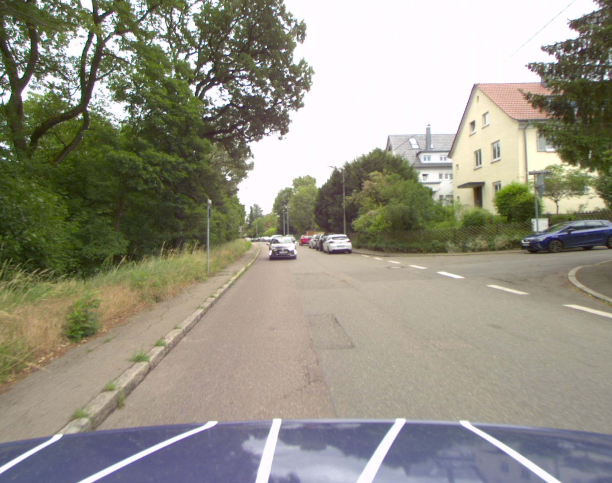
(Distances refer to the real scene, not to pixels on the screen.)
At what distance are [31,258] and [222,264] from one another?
9.67 metres

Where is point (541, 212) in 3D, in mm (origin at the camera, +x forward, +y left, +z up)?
(21486, -13001, 1610)

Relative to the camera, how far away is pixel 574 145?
12.3 meters

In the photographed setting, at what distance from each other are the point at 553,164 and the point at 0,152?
32.2m

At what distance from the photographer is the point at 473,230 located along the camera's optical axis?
22.0 metres

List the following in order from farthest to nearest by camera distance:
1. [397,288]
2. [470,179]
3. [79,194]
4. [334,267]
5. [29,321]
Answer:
[470,179] → [79,194] → [334,267] → [397,288] → [29,321]

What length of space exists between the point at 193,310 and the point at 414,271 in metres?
9.01

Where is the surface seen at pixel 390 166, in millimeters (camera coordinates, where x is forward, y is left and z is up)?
(35548, -7851, 7174)

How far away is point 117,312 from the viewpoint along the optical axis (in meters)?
6.45

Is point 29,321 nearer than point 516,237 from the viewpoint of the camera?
Yes

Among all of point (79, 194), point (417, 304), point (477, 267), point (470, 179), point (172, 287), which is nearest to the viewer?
point (417, 304)

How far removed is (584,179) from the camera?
21901 millimetres

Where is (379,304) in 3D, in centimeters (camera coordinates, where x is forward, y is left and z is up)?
(833, -160, -140)

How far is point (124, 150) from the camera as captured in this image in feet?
53.5

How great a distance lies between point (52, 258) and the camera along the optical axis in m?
9.91

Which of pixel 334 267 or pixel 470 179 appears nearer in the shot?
pixel 334 267

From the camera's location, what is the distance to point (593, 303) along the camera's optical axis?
26.5 ft

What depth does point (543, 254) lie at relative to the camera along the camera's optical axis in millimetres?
17740

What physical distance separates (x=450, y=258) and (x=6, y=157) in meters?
22.2

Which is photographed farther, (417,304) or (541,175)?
(541,175)

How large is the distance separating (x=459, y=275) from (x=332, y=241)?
46.7 ft

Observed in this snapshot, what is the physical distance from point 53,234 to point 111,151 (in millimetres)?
4600

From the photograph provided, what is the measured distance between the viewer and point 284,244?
22978 mm
